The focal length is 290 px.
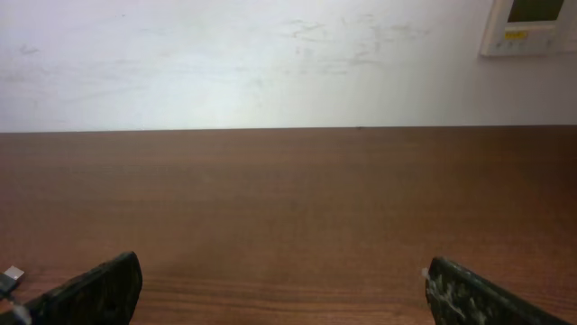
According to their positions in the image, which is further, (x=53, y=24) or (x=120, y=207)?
(x=53, y=24)

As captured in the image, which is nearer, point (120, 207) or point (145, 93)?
point (120, 207)

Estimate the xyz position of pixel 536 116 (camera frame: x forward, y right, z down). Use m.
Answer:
(0.596, 0.516, -0.093)

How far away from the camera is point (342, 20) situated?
20.71 inches

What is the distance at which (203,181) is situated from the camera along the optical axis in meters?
0.459

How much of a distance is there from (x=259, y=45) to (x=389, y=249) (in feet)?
1.392

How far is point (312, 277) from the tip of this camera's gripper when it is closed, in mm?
219

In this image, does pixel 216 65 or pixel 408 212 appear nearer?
pixel 408 212

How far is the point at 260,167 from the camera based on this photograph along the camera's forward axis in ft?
1.605

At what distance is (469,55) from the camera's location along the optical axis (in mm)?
545

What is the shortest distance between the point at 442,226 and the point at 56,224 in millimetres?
492

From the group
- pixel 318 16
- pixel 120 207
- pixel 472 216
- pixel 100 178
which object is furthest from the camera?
pixel 318 16

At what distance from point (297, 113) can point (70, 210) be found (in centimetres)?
42.1

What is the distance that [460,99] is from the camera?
58.6 centimetres

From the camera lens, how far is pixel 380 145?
54.4 centimetres

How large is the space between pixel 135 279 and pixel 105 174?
1.542 feet

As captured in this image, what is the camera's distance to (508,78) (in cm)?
56.3

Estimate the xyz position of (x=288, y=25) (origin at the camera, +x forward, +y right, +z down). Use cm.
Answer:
(53.4, 0.5, -24.9)

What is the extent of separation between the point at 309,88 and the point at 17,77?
606mm

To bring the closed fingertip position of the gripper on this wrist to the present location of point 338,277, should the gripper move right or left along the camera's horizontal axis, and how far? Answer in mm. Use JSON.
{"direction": "right", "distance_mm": 53}

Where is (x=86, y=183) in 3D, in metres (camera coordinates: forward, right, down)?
(0.466, -0.321, 0.035)

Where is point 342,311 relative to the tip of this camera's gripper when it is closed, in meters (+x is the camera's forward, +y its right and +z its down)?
(0.169, 0.051, 0.100)

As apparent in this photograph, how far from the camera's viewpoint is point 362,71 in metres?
0.568

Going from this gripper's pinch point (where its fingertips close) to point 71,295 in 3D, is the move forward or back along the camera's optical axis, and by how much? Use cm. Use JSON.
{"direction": "back", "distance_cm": 3.0}

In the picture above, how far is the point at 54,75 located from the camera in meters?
0.598

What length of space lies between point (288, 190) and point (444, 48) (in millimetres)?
400

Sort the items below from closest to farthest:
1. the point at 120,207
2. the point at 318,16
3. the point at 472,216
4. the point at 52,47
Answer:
the point at 472,216 < the point at 120,207 < the point at 318,16 < the point at 52,47
